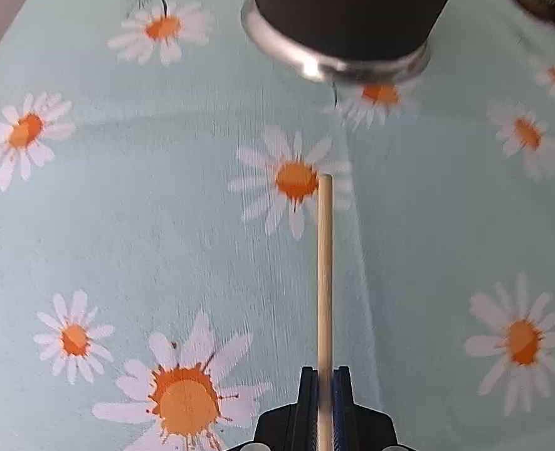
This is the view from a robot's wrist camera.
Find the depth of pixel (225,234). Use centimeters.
Around 16.2 centimeters.

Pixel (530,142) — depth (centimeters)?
About 20.4 centimeters from the camera.

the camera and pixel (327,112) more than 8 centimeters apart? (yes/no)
yes

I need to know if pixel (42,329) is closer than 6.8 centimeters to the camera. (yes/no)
no

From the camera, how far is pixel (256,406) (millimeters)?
Maybe 136 millimeters.

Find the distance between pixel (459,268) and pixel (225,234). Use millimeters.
Just about 107 millimeters.

